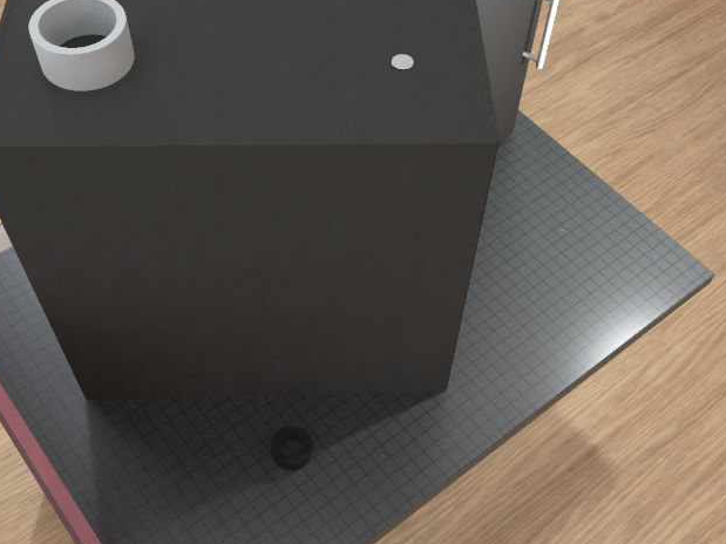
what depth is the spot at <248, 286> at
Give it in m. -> ~1.09 m
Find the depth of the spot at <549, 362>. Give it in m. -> ~1.36 m
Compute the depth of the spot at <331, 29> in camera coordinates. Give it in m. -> ~0.99 m
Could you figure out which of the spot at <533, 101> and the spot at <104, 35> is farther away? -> the spot at <533, 101>
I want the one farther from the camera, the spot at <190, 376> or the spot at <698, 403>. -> the spot at <698, 403>
